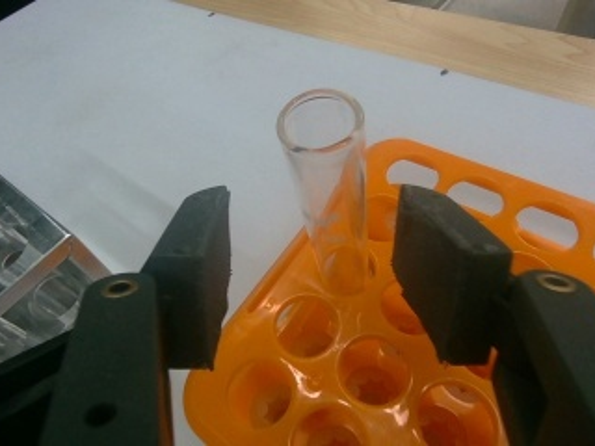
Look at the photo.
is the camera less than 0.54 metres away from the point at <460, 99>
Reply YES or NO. YES.
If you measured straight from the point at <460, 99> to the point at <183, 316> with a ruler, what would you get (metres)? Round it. About 0.22 metres.
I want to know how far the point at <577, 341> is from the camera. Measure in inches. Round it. About 2 inches.
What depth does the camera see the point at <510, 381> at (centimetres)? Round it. About 7 centimetres.
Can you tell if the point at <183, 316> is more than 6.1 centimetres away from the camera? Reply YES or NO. YES.
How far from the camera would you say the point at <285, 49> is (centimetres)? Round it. About 29 centimetres.
